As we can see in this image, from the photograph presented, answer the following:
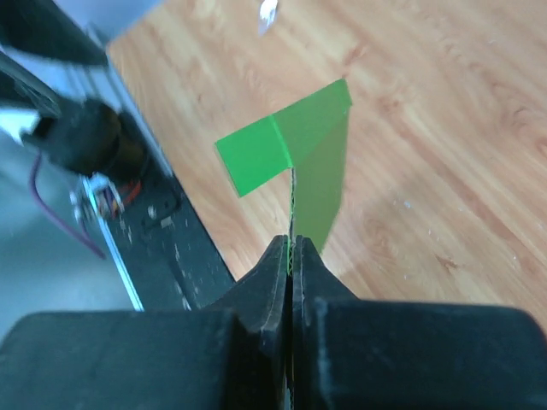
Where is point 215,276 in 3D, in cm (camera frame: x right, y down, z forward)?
(-6.9, 8.6, 44.7)

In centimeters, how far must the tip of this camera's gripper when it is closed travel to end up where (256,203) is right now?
30.9

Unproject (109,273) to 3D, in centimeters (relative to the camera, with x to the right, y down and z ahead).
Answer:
(-21.6, 9.1, 49.4)

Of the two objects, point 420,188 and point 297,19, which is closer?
point 420,188

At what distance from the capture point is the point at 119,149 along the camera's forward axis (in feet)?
1.50

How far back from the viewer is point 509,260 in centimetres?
34.9

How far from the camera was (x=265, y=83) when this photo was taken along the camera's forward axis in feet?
1.65

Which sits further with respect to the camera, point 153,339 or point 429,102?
point 429,102

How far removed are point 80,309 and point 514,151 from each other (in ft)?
1.84

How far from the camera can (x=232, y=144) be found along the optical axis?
0.392 ft

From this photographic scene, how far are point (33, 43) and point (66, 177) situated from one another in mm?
360

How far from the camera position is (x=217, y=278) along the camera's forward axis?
44.6cm

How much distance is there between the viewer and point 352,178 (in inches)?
16.74

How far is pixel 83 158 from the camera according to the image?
409 mm

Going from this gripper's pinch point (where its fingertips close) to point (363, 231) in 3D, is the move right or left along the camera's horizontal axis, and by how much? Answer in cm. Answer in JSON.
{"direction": "right", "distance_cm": 10.0}

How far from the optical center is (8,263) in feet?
1.84

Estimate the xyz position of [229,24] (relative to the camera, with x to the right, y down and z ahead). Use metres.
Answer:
(-0.066, -0.274, 0.555)

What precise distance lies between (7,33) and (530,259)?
1.536 ft

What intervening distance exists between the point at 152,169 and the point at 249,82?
0.596ft

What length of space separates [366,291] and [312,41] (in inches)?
13.29

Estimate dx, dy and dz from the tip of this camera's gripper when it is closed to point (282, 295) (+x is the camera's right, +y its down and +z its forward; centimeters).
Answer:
(0.1, 0.5, -5.9)

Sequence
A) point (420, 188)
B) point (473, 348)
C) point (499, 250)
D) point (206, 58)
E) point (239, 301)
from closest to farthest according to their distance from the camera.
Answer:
point (473, 348) → point (239, 301) → point (499, 250) → point (420, 188) → point (206, 58)

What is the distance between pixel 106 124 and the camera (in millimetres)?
418

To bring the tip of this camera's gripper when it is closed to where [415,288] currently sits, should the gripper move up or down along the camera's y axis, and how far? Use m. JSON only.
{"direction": "down", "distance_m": 0.069}

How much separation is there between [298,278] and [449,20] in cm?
46.9

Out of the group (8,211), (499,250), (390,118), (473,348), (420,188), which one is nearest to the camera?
(473,348)
